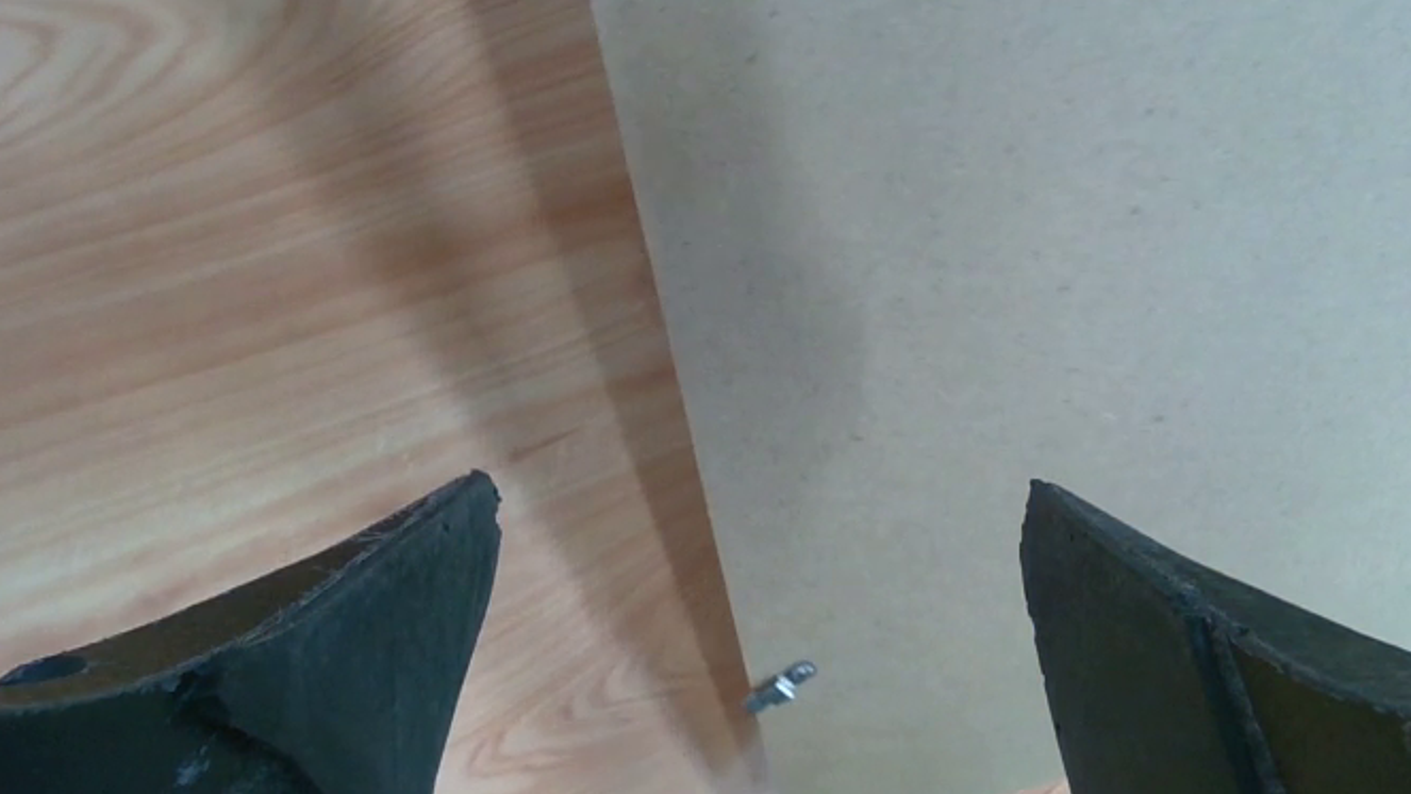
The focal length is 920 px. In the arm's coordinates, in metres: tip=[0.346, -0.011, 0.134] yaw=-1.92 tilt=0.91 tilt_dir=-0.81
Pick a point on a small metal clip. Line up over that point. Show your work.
Small metal clip: at (775, 690)
Where the gripper would land: (531, 406)
Error right in the image ≈ 0.055 m
Error up in the image ≈ -0.077 m
Image right, in the arm's axes = (cos(yaw), sin(yaw)) = (cos(-1.92), sin(-1.92)) = (-0.342, -0.940)
Image up, in the arm's axes = (-sin(yaw), cos(yaw)) = (0.940, -0.342)
Move = error right * image right + error up * image up = 0.055 * (-0.342, -0.940) + (-0.077) * (0.940, -0.342) = (-0.091, -0.025) m
Goal = tip + move = (0.346, -0.011) + (-0.091, -0.025) = (0.255, -0.036) m
Distance to move = sqrt((-0.091)^2 + (-0.025)^2) = 0.094 m
Lined up to begin with (within 0.02 m)? 0.094 >= 0.02, so no
